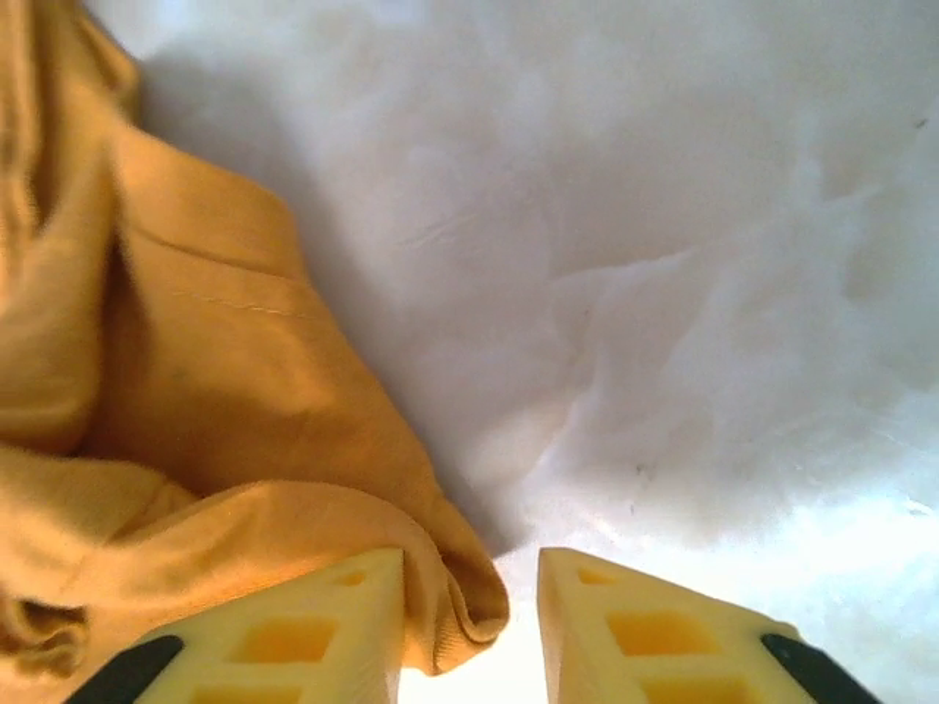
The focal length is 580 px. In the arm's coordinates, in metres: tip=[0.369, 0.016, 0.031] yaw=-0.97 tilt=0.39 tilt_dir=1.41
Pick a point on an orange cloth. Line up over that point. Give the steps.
Orange cloth: at (203, 448)
Where the gripper would land: (504, 517)
Offset right in the picture ≈ -0.060 m
Offset up in the picture ≈ 0.013 m
Picture right, in the arm's axes = (cos(yaw), sin(yaw)) = (cos(-0.97), sin(-0.97)) = (0.565, -0.825)
Picture up, in the arm's axes = (-sin(yaw), cos(yaw)) = (0.825, 0.565)
Move = offset right · picture right + offset up · picture up = -0.060 · (0.565, -0.825) + 0.013 · (0.825, 0.565) = (-0.023, 0.057) m
New position = tip + move = (0.369, 0.016) + (-0.023, 0.057) = (0.346, 0.073) m
Length of the move = √((-0.023)² + 0.057²) = 0.061 m
Lined up to begin with (within 0.02 m)? 0.061 ≥ 0.02, so no
